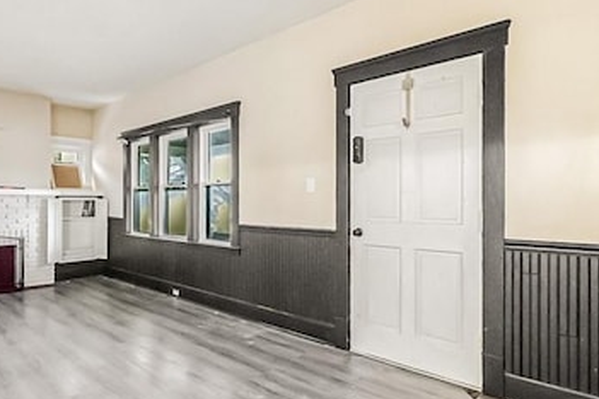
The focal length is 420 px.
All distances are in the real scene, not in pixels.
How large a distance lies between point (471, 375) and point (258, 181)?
8.18 feet

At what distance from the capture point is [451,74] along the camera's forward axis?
9.68 feet

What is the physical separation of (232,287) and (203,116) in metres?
1.96

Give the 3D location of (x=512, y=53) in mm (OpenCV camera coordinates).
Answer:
(1295, -896, 2676)

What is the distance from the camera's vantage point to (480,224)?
2.81m

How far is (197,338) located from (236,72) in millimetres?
2723

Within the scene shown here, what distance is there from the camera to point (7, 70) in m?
4.95

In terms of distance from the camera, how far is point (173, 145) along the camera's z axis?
5574 mm

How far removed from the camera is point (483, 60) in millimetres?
2772

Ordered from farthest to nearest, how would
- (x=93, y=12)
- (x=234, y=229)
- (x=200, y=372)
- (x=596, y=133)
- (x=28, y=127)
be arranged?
(x=28, y=127) → (x=234, y=229) → (x=93, y=12) → (x=200, y=372) → (x=596, y=133)

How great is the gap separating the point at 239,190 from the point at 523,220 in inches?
107

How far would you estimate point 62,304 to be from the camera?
4.82 metres

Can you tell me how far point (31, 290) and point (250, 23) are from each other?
4595 mm

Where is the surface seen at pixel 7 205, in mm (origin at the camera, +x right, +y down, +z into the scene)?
(-4020, 80, 5570)

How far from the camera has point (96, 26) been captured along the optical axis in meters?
3.77

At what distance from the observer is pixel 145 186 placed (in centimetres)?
598

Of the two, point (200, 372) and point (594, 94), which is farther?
point (200, 372)

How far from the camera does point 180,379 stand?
2.86 metres

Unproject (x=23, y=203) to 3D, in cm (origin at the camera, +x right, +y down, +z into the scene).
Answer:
(-389, 6, 570)

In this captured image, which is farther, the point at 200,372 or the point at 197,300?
the point at 197,300

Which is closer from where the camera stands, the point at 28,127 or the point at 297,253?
the point at 297,253

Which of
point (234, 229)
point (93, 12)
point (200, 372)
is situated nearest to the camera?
point (200, 372)

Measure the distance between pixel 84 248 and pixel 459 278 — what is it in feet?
18.9
